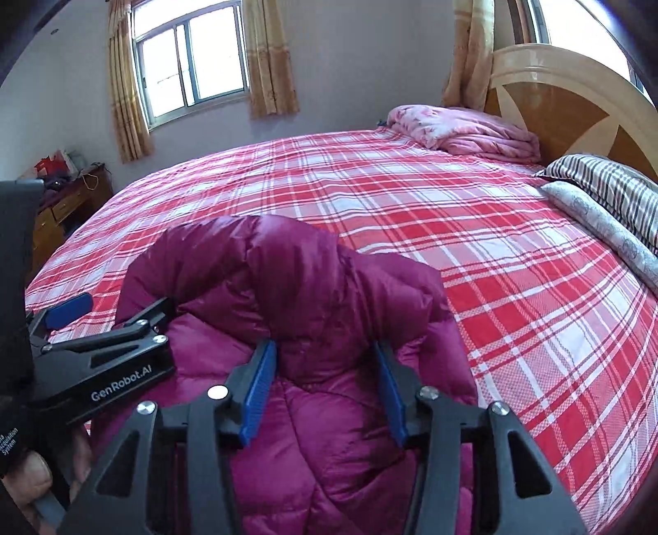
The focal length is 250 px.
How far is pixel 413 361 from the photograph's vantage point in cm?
11.1

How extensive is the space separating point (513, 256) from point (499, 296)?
9.4cm

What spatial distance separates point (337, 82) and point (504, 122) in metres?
1.368

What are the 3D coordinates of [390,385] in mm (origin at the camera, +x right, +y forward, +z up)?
(24, 81, -37)

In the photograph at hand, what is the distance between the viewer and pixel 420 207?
372 mm

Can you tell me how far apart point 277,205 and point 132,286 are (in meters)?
0.310

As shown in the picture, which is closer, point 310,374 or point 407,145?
point 310,374

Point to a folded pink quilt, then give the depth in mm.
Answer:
[464,127], 619 mm

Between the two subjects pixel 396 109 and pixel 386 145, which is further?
pixel 396 109

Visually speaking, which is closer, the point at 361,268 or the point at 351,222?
the point at 361,268

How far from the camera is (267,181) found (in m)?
0.539

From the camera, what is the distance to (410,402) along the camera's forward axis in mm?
70

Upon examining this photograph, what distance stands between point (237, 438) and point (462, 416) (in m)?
0.070

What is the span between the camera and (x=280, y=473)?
7.8cm

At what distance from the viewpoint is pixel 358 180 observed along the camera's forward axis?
0.483 meters

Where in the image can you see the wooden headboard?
[567,98]

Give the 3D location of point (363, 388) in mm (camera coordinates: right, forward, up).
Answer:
(19, 107, -50)

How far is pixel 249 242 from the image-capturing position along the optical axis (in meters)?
0.120

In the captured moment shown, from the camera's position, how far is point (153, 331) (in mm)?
115
